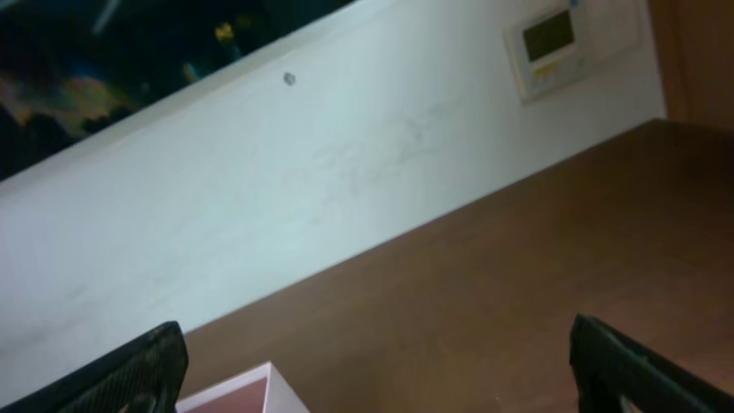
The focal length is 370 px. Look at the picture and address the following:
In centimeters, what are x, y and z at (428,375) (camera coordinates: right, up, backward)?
(7.1, -18.7, -40.7)

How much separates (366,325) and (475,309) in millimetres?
153

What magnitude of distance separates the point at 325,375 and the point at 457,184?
0.397 meters

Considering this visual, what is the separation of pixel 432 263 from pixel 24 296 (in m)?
0.738

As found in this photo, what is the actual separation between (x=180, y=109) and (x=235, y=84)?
9.8 centimetres

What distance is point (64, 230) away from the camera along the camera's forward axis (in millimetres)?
640

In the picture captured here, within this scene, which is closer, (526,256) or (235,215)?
(526,256)

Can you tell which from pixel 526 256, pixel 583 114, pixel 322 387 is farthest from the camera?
pixel 583 114

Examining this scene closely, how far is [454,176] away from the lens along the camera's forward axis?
0.675 metres

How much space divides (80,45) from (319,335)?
1.811ft

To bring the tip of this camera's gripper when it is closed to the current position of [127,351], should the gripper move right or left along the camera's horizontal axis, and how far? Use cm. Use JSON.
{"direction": "left", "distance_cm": 4.8}

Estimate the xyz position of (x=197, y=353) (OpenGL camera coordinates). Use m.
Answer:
(-0.291, -0.261, -0.649)

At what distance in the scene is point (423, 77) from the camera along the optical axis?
0.605m

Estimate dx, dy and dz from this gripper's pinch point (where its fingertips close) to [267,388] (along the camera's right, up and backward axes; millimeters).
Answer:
(-95, -146, -272)

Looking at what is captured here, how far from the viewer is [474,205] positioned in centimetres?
67.8

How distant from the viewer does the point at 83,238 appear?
2.126 feet

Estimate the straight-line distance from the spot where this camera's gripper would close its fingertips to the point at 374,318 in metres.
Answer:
0.453

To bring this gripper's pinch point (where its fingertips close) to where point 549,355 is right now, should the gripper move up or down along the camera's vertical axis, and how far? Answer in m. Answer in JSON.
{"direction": "down", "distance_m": 0.114}

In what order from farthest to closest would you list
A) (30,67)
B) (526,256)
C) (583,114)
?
(583,114)
(30,67)
(526,256)

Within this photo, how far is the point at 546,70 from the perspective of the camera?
607 mm

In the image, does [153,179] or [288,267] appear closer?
[153,179]

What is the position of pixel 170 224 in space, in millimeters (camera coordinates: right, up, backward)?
(-342, -34, -656)

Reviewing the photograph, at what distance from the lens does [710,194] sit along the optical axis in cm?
45.9

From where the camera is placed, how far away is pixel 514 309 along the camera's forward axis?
43.6 cm

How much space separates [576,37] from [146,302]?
35.07 inches

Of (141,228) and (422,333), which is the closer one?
(422,333)

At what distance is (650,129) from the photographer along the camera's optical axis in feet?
2.113
